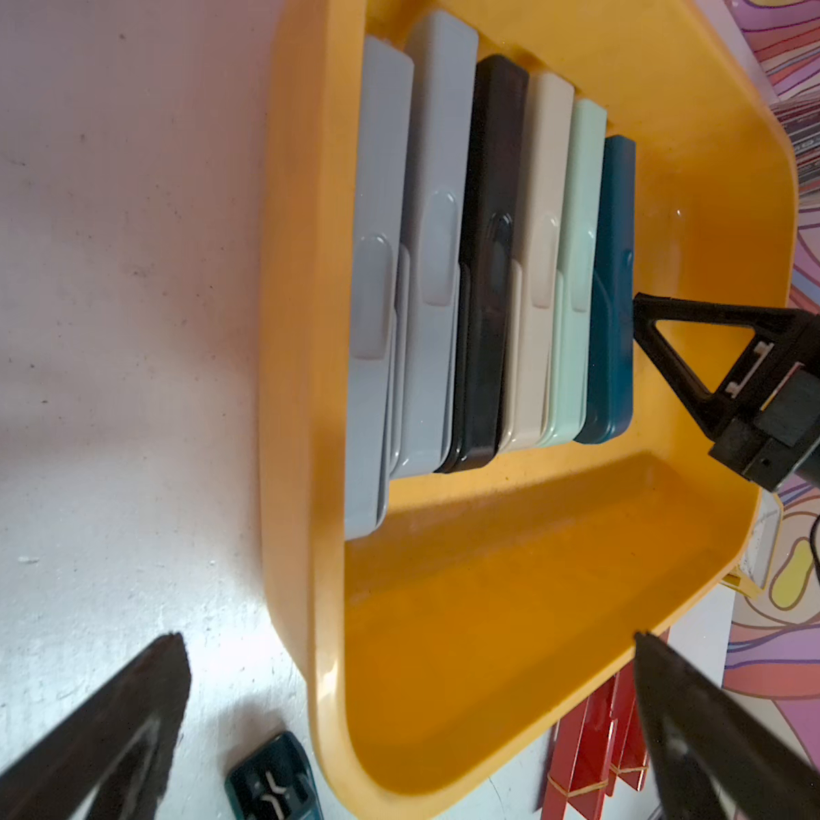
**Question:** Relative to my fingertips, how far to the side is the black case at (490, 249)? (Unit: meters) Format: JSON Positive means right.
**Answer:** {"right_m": 0.03}

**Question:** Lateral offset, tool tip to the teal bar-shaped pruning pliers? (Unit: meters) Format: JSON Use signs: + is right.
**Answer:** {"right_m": 0.10}

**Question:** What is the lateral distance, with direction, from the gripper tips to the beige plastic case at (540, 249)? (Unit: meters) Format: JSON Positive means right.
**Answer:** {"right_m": 0.06}

